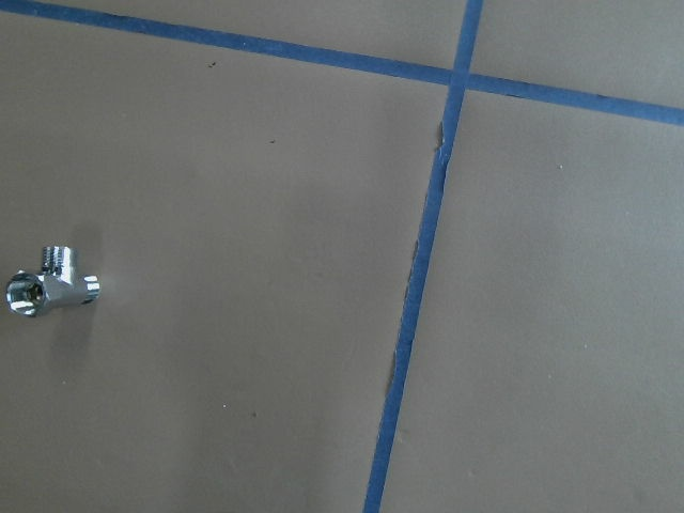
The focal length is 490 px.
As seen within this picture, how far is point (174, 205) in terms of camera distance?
33.0 centimetres

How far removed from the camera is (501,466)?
0.32m

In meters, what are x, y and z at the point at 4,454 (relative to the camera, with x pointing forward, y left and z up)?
(0.336, 0.232, -0.137)

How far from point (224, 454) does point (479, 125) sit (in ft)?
0.89

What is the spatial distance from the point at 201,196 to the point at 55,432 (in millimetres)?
189

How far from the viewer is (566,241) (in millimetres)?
314

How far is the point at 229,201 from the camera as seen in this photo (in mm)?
327

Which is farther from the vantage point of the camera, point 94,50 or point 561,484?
point 94,50

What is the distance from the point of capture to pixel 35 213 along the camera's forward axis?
1.102 ft

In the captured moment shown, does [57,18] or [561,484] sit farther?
[57,18]

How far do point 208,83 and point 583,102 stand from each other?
0.24 m

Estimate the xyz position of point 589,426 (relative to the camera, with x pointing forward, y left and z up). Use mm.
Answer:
(312, -156, -109)

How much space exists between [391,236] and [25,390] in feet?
0.89

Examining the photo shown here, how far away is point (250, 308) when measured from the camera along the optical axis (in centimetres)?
32.6

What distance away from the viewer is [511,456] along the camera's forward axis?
31.5 centimetres

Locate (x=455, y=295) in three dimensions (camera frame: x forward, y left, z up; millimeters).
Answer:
(318, -72, -26)

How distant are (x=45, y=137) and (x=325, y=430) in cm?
27.3

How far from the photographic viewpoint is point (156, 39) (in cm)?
33.1

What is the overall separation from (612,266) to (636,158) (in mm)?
70

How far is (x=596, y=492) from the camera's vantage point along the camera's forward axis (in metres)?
0.31
